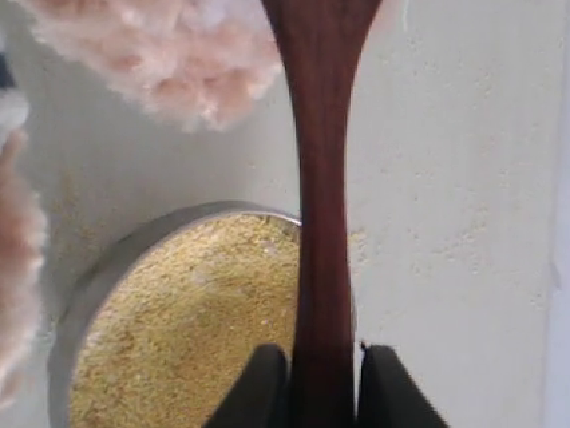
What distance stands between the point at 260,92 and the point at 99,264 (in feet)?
0.336

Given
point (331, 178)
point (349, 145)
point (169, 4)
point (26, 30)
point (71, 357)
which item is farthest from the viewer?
point (349, 145)

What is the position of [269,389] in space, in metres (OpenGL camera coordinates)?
(-0.002, -0.026, -0.097)

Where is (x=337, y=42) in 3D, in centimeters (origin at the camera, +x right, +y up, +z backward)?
(0.9, 3.0, -11.3)

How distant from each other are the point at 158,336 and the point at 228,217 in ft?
0.193

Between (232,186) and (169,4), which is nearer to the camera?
(169,4)

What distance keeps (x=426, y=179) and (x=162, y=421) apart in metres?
0.228

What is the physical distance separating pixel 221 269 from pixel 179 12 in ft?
0.563

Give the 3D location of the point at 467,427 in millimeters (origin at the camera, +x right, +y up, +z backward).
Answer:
(145, -170, -517)

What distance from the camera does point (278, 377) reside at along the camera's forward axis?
0.101 meters

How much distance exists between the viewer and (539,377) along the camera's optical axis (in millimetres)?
575

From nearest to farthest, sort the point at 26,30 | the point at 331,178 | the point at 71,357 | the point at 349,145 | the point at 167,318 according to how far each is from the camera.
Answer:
the point at 331,178 → the point at 71,357 → the point at 26,30 → the point at 167,318 → the point at 349,145

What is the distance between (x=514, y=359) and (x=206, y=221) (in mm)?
383

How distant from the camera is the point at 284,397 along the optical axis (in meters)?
0.098

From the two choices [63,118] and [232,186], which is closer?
[63,118]

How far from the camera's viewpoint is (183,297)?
28.7 centimetres

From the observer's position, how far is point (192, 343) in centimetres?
29.6

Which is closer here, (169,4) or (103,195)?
(169,4)

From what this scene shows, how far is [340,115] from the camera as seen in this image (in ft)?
0.374

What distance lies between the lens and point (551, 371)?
57.7cm

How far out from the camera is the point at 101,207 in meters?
0.294

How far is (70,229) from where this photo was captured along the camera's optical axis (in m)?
0.288

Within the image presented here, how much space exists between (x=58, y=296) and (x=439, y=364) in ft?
0.950
